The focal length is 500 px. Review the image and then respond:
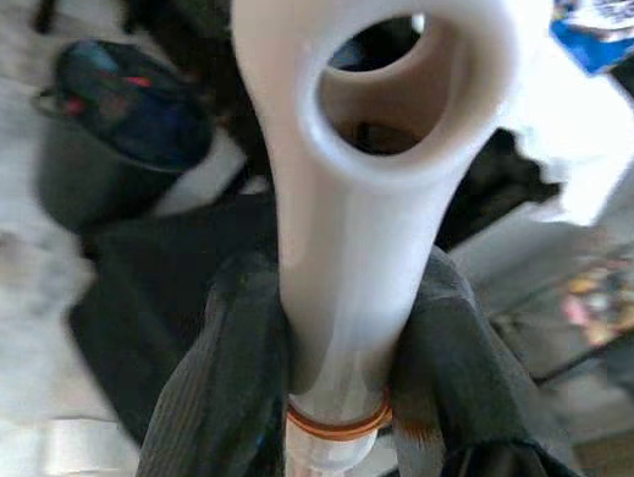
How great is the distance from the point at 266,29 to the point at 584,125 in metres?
0.766

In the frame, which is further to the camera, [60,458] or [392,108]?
[60,458]

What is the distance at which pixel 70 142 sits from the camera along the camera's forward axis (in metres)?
0.787

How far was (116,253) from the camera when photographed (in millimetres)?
726

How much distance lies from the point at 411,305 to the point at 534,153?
756 mm

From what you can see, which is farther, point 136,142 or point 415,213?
point 136,142

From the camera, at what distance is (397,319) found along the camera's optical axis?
0.247 ft

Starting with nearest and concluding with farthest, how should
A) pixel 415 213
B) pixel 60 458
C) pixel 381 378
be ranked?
1. pixel 415 213
2. pixel 381 378
3. pixel 60 458

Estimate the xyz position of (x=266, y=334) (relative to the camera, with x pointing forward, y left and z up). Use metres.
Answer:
(0.070, 0.007, -0.014)

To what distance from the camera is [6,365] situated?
2.498 feet

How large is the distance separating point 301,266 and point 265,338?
0.011 meters

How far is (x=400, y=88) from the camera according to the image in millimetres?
66

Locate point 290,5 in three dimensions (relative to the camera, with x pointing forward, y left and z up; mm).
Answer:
(66, 4, 30)

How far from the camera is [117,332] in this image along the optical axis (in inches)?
29.22

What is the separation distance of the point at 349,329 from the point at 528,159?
0.792 meters

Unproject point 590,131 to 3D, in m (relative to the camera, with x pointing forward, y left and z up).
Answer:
(0.718, -0.384, 0.150)

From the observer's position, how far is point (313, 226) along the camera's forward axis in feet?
0.209

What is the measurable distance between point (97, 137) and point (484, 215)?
704 mm

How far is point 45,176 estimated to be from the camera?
86.0 centimetres

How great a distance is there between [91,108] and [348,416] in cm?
83.9

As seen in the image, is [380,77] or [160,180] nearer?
[380,77]

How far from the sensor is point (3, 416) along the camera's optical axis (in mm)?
720

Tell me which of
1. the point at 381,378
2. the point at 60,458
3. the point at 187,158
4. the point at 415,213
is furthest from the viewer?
the point at 187,158
